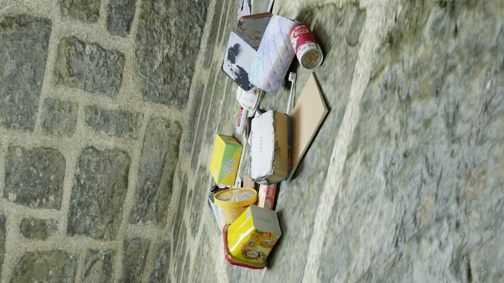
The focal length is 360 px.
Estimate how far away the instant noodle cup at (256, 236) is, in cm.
86.5
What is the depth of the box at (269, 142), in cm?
84.8
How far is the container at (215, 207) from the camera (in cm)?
109.7
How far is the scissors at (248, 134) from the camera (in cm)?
114.7
